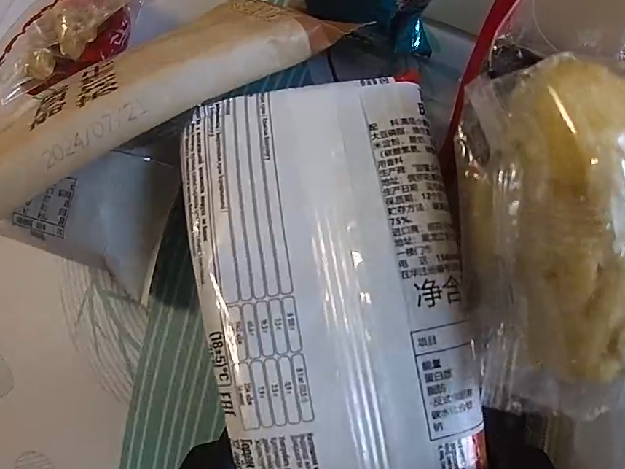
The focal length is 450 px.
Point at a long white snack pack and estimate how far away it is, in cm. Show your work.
Position in the image: (336, 354)
Edges: (221, 404), (474, 357)
Apparent size = sqrt((474 - 221)^2 + (404 - 357)^2) = 257 px
Real size: about 5.1 cm
Depth = focal length * real size / apparent size = 450 * 5.1 / 257 = 8.9 cm
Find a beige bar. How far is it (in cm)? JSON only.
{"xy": [96, 114], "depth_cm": 8.4}
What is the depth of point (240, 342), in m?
0.084
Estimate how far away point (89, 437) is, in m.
0.125
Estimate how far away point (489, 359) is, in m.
0.081
